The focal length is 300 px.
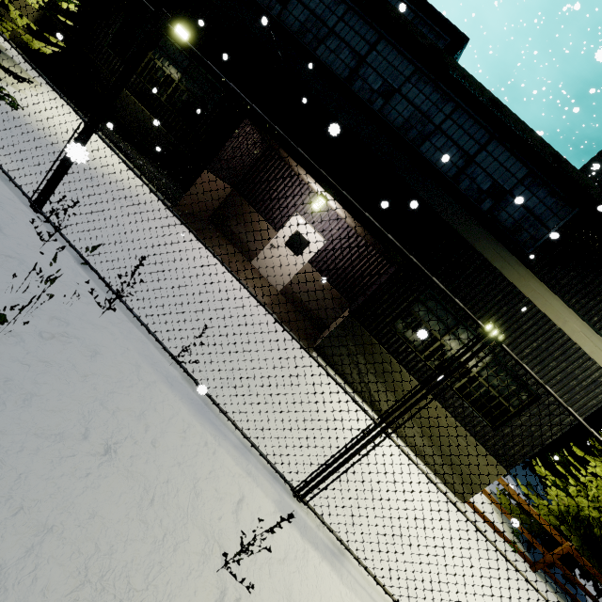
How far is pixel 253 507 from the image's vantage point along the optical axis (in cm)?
322

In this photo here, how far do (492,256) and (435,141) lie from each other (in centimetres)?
333

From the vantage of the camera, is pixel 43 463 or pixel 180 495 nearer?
pixel 43 463

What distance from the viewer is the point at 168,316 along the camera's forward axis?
15.5ft

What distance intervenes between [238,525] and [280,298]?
7.84 metres

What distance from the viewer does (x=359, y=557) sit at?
3.84 m

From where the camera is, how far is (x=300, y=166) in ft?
26.0

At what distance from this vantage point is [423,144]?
7.90m

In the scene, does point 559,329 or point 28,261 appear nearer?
point 28,261

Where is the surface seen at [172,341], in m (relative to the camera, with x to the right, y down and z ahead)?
(-1.84, 0.59, 4.31)

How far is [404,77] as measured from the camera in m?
7.84

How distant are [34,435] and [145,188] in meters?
8.08

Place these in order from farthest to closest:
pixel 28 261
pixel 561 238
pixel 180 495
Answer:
pixel 561 238, pixel 28 261, pixel 180 495

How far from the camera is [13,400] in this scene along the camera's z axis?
233 centimetres

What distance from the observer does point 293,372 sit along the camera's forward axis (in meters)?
6.61

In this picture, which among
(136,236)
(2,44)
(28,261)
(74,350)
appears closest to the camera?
(74,350)

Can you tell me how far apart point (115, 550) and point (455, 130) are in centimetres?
985

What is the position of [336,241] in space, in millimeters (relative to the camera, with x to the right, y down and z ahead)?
(1217, -2060, 10383)

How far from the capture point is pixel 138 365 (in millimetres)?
3518

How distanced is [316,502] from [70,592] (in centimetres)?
289

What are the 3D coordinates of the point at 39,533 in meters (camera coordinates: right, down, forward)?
(-1.65, 1.47, 1.90)

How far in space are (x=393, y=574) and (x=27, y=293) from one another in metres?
5.66

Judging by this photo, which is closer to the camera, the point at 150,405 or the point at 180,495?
the point at 180,495
